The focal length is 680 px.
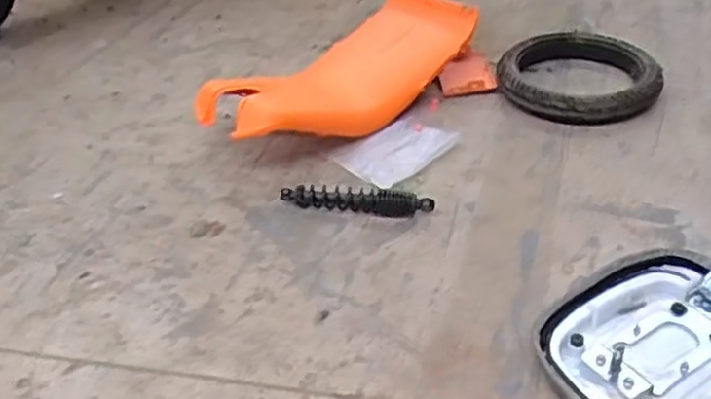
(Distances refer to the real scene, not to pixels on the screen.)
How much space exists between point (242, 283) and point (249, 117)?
1.090 feet

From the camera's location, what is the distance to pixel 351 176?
1.339 m

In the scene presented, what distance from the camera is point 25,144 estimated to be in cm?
145.4

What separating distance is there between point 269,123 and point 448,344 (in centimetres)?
55.5

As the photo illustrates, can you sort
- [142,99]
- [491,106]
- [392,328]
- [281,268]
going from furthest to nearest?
[142,99], [491,106], [281,268], [392,328]

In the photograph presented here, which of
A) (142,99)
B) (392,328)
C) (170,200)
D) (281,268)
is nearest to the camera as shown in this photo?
(392,328)

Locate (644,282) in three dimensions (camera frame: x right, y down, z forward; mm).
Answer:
(445, 128, 1049)

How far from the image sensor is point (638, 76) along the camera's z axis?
1.521 meters

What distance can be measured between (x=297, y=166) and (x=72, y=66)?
2.423 ft

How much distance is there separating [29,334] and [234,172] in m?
0.492

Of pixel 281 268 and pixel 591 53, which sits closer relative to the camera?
pixel 281 268

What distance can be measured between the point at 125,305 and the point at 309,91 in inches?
21.37

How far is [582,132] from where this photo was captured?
4.671ft

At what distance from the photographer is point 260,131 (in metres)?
1.316

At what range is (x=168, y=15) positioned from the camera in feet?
6.763

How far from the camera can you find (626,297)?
3.423ft

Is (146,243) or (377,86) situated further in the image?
(377,86)

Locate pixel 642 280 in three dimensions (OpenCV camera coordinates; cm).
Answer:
(44.3, 12.5, 105.1)

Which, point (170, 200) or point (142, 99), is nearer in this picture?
point (170, 200)

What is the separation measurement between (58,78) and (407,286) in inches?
43.87

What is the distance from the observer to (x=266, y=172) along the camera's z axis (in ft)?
4.560

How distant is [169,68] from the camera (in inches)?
67.26

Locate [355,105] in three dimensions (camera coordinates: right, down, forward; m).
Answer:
(0.001, -0.224, 1.626)
